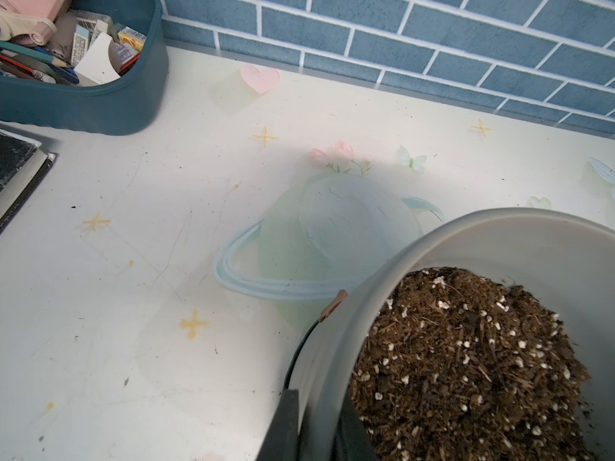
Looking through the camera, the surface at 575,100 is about 428 mm away.
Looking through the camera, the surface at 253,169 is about 309 mm away.
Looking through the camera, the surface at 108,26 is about 322 mm away.
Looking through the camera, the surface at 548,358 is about 143 mm away.
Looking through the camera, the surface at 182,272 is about 251 mm away.
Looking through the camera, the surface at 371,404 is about 130 mm away.
